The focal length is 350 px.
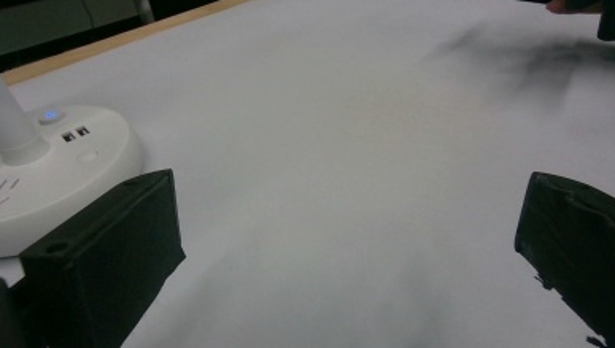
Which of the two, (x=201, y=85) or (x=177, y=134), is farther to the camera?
(x=201, y=85)

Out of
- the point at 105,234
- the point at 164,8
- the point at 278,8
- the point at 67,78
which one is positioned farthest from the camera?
the point at 164,8

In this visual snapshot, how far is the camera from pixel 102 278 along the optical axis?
64 millimetres

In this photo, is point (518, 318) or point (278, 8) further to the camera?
point (278, 8)

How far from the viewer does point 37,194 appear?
0.18 metres

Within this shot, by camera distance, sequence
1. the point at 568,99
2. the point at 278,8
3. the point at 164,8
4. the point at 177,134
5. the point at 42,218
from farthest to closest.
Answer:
the point at 164,8 → the point at 278,8 → the point at 568,99 → the point at 177,134 → the point at 42,218

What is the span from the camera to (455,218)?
0.666 feet

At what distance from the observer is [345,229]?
0.654 feet

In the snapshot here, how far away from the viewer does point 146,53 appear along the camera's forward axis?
0.39 metres

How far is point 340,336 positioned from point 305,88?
0.747 ft

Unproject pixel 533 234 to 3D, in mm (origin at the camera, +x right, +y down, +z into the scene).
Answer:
(55, 15, 82)

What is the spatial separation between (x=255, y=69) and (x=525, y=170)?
0.26 m

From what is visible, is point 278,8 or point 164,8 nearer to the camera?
point 278,8

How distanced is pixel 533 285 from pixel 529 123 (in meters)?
0.16

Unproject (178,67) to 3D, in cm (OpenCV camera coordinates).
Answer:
(-13.4, -11.1, 36.2)

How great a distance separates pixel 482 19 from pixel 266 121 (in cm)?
34.9

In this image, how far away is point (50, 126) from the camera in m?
0.23

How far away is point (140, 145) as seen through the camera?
0.24 m

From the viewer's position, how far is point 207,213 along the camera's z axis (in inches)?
8.29

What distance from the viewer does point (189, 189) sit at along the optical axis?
226mm

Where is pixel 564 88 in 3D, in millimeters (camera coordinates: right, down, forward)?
(239, -80, 311)

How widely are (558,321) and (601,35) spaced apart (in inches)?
13.45

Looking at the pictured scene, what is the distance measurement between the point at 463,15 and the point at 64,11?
5.016ft
